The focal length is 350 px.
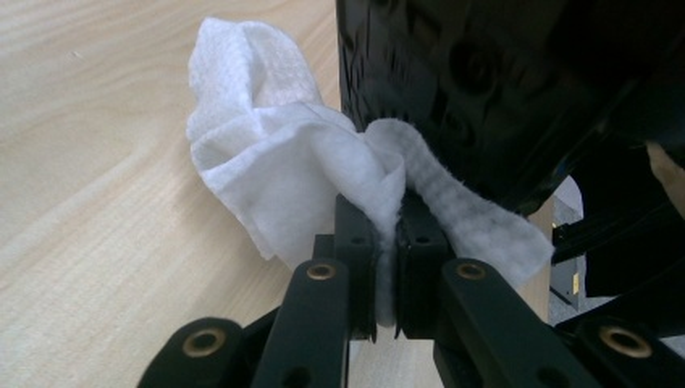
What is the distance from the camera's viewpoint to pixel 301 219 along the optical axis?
0.104m

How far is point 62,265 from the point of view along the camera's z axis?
116mm

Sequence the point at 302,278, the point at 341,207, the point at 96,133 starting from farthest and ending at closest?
the point at 96,133, the point at 341,207, the point at 302,278

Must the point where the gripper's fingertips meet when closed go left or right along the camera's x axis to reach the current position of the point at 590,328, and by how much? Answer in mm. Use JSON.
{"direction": "right", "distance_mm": 30}

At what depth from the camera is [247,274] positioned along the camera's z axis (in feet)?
0.468

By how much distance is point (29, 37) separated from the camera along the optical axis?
5.73 inches

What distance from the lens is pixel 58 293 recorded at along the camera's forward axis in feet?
0.367

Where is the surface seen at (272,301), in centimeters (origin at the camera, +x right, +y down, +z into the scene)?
(-2.9, 4.3, 14.2)

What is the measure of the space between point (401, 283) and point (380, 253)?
0.034ft

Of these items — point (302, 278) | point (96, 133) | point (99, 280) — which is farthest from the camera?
point (96, 133)

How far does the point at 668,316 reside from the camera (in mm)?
353

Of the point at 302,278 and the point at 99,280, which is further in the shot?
the point at 99,280

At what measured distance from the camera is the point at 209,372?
0.050m

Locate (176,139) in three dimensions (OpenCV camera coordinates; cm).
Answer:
(-7.4, -2.4, 15.5)

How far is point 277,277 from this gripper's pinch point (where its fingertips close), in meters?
0.057

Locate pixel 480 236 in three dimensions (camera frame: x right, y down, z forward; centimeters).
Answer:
(3.3, 1.0, 8.5)

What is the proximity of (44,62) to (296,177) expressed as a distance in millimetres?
130

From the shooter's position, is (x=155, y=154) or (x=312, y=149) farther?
(x=155, y=154)

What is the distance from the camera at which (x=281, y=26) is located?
225mm

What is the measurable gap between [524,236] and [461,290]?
2.8 cm

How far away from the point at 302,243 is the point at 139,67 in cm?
12.4

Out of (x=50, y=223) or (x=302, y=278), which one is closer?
(x=302, y=278)

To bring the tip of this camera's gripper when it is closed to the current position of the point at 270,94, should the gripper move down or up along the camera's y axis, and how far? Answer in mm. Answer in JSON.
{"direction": "up", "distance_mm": 39}

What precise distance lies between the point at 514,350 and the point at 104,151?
154 mm

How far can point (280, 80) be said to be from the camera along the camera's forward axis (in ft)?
0.376

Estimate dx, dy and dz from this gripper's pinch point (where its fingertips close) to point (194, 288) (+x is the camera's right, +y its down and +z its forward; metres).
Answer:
(-0.065, 0.028, 0.017)

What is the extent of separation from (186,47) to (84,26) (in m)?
0.043
